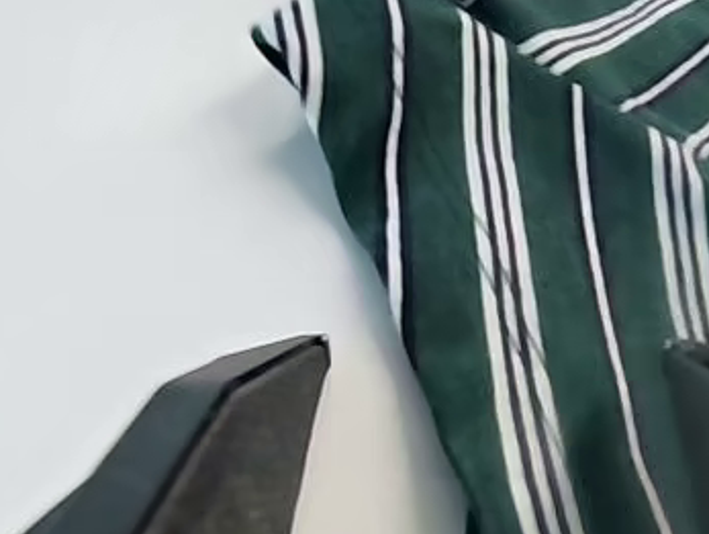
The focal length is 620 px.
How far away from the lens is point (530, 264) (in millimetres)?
112

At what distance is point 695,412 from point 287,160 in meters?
0.088

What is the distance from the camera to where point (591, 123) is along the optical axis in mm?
125

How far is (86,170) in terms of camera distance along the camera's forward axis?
125 millimetres

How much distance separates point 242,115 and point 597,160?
0.073 m

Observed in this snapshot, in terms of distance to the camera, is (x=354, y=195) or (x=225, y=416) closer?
(x=225, y=416)

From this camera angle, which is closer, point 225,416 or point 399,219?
point 225,416

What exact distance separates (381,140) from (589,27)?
0.241 ft

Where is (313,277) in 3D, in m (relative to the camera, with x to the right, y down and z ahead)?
(-0.007, 0.002, 0.115)

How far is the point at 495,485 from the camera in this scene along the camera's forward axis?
0.094 m

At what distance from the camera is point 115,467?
0.067 metres

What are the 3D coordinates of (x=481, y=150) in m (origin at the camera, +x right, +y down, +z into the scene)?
(0.025, -0.023, 0.120)

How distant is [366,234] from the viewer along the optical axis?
11.7 centimetres

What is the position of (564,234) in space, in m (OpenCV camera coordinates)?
(0.041, -0.007, 0.117)

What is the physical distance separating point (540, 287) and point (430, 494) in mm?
42

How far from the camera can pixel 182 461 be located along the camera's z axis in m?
0.066

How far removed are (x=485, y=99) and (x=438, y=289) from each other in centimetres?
4.2

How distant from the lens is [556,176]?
121 millimetres

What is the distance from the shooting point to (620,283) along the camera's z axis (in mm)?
114

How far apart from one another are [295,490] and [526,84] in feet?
0.295
